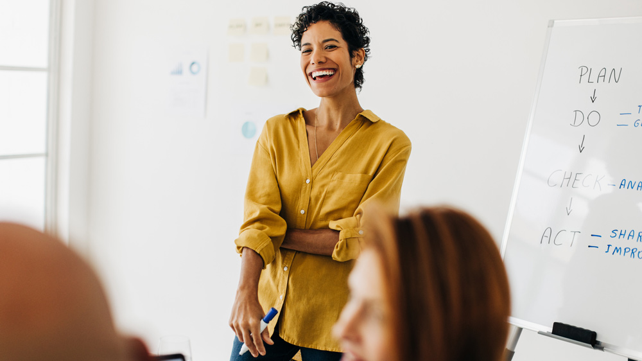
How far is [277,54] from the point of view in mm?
2678

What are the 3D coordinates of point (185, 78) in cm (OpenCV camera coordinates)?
(-78, -59, 299)

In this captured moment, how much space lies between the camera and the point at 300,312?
153 centimetres

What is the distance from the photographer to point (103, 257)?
370 millimetres

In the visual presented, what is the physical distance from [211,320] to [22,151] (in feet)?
5.36

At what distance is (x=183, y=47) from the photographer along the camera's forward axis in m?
3.00

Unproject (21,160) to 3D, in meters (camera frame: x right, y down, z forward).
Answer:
(-1.89, -0.12, 3.28)

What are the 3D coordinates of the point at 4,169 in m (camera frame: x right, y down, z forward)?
(-1.96, -0.07, 3.22)

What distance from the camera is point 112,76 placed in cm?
331

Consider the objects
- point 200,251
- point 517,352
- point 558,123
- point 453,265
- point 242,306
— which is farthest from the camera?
point 200,251

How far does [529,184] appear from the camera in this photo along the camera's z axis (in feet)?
5.90

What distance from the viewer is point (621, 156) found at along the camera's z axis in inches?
64.5

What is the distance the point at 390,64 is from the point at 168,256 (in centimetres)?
177

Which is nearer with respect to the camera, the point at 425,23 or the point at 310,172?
the point at 310,172

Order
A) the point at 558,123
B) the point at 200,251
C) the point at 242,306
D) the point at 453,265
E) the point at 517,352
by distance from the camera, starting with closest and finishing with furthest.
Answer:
the point at 453,265 → the point at 242,306 → the point at 558,123 → the point at 517,352 → the point at 200,251

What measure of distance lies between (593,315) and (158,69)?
259cm

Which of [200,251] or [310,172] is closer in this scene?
[310,172]

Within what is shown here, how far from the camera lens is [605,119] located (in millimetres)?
1672

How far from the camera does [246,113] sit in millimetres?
2783

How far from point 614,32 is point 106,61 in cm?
285

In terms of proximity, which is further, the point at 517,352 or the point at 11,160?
the point at 11,160

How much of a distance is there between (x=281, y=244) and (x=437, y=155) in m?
0.97

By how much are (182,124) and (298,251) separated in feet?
5.59
